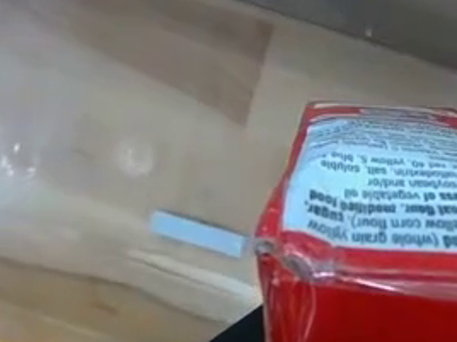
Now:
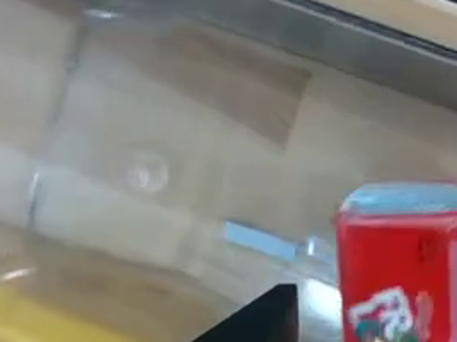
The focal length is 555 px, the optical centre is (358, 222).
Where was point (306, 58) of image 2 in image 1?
[263, 8]
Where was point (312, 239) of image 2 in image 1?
hidden
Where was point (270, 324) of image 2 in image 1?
on the gripper
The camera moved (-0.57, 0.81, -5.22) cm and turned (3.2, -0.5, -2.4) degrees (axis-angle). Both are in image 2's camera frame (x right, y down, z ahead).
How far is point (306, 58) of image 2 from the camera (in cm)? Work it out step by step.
In image 1: (263, 8)
Lens distortion: small
Corrected for the turn = (263, 8) rotated by (-3.2, 0.5, 2.4) degrees = (278, 40)
Shift in x = 278 - 306 = -28 px
Pixels from centre = 278 - 358 = -80 px
Depth = (focal length · move right - pixels from centre · move ahead) / shift = (555 · (-0.57) - (-80) · (-5.22)) / (-28) = (-316.35 - 417.6) / (-28) = -733.95 / (-28) = 26.2 cm
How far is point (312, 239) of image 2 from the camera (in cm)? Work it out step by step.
In image 1: hidden, so can't triangulate
Estimated depth ≈ 27.6 cm
